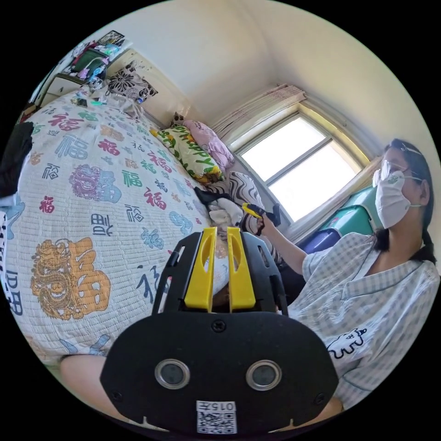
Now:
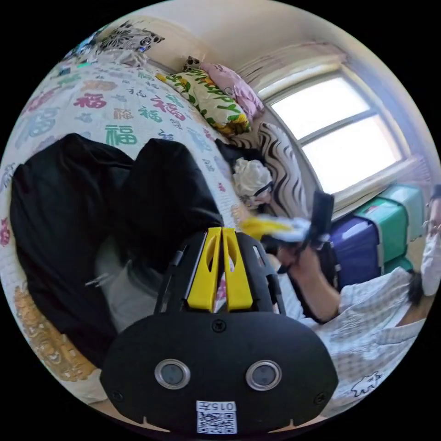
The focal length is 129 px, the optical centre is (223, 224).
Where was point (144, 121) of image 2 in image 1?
[145, 172]
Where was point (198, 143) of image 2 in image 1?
[181, 189]
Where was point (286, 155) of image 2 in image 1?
[251, 195]
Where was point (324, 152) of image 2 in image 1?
[288, 186]
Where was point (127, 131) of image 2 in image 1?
[135, 177]
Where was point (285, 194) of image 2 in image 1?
[251, 224]
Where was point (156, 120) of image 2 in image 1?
[152, 172]
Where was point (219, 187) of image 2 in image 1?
[196, 221]
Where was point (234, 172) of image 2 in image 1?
[209, 210]
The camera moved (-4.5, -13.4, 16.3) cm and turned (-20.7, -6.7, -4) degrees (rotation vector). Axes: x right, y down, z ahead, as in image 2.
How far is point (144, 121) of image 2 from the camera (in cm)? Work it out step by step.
Match in image 1: (145, 172)
Lens distortion: too large to triangulate
Depth by eye ≈ 30.1 cm
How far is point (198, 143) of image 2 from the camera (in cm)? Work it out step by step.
Match in image 1: (181, 189)
Lens distortion: too large to triangulate
Depth by eye ≈ 54.2 cm
